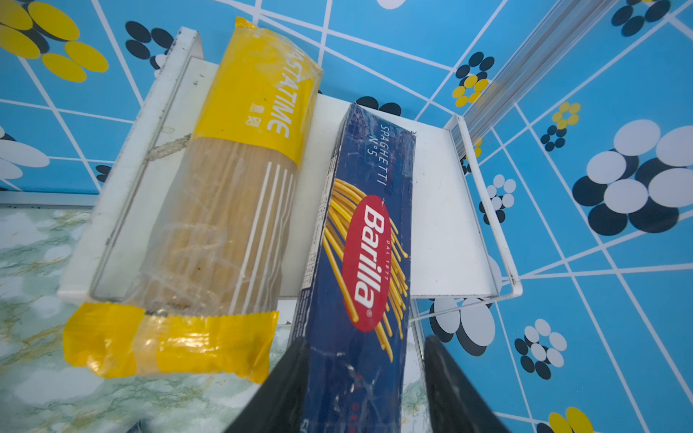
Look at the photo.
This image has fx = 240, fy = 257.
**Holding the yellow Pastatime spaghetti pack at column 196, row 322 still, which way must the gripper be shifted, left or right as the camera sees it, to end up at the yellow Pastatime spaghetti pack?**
left

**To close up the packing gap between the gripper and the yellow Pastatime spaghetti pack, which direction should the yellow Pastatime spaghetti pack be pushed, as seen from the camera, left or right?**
right

